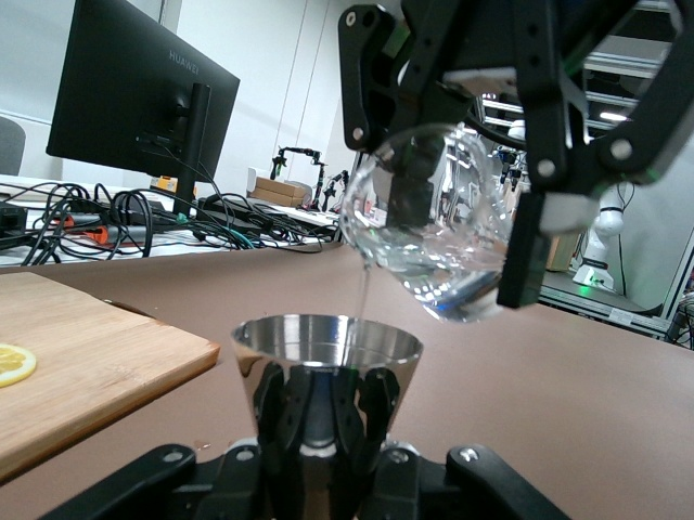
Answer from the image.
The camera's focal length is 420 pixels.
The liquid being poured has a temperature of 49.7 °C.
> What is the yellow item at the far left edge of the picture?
It is a slice of lemon.
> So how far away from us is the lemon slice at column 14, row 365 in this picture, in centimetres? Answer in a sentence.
Measured from the camera, the lemon slice at column 14, row 365 is 26.6 centimeters away.
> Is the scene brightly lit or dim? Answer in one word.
Bright
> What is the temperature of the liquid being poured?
The liquid being poured is at 49.7 °C.
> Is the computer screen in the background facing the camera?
No, its back is turned toward the camera.
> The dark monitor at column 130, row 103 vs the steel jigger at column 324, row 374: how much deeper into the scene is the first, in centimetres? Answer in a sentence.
Behind the steel jigger at column 324, row 374, at a greater camera distance, sits the dark monitor at column 130, row 103, by 78.5 centimeters.
